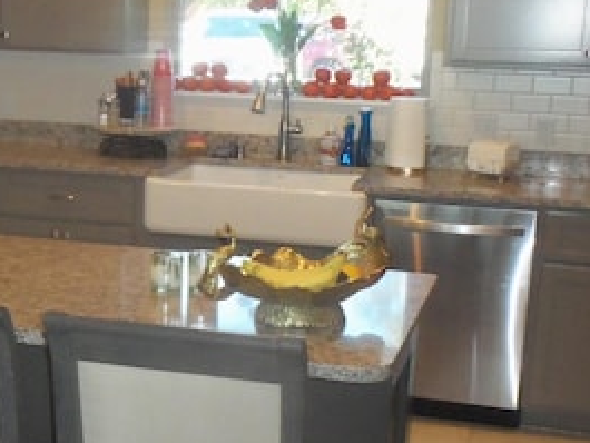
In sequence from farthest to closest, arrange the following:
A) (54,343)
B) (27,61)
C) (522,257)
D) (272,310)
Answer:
(27,61) > (522,257) > (272,310) > (54,343)

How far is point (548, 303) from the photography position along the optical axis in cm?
446

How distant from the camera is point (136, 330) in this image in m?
1.89

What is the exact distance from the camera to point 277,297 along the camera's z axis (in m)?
2.43

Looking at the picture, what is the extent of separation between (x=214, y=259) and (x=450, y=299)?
6.82ft

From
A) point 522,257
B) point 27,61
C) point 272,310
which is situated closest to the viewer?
point 272,310

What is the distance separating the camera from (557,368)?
4.51m

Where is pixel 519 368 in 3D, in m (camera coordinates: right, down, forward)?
(0.84, 0.56, 4.51)

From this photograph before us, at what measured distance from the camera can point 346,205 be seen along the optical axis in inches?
174

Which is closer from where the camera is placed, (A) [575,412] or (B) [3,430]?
(B) [3,430]

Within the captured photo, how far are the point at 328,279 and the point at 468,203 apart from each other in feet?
6.86

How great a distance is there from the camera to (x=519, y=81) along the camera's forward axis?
193 inches

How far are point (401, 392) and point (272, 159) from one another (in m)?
2.43

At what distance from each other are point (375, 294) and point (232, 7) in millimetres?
2683

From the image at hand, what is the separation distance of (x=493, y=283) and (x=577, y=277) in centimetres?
30

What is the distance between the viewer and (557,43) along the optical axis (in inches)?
180

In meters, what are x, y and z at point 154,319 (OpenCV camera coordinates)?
(-0.30, 0.21, 2.42)

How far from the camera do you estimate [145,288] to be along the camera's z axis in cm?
270

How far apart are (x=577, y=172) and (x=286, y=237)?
128 cm

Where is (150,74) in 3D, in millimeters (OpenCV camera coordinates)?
(-655, -666, 5208)

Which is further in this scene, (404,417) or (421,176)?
(421,176)

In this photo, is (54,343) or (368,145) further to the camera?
(368,145)

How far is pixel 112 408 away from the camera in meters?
1.97
